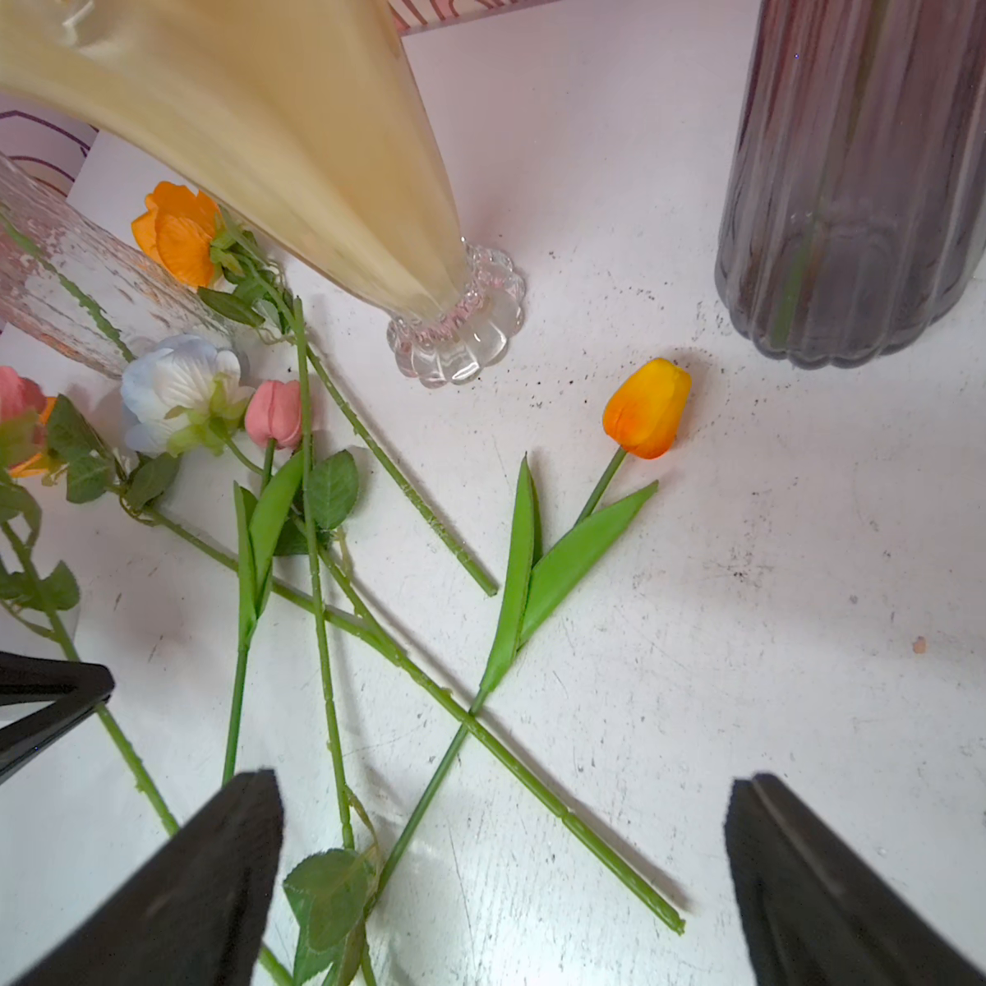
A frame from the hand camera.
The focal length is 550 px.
- If I drag the orange tulip @ (642,416) straight away from the white flower @ (181,392), which way does it move in the image, left or right?
- Right.
- Sideways bump of the orange tulip @ (642,416) with the gripper: leading edge is left or right, camera view?
- Right.
- Does moving the white flower @ (181,392) to the image centre require increasing its x-coordinate?
- Yes.
